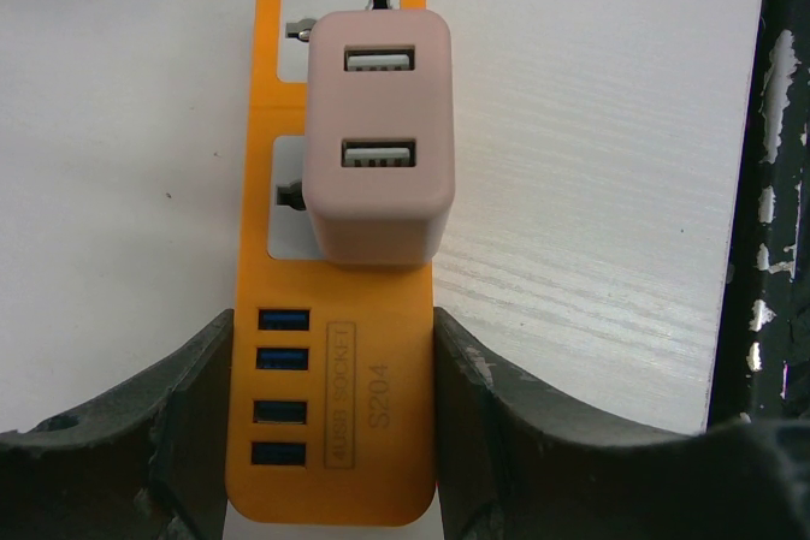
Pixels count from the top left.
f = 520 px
(1) Work out how far the orange socket strip near column 335, row 421 is from the pale pink plug near column 378, row 132.
1: 0.04m
2: 0.07m
Solution: 2: 0.07m
(2) closer one? the pale pink plug / the orange socket strip
1: the orange socket strip
2: the pale pink plug
Solution: 2: the pale pink plug
(3) What is the real-world size of the pale pink plug at its longest?
1: 0.03m
2: 0.05m
Solution: 2: 0.05m
(4) Is the pale pink plug more than 0.01m wide, edge to edge?
1: No
2: Yes
Solution: 2: Yes
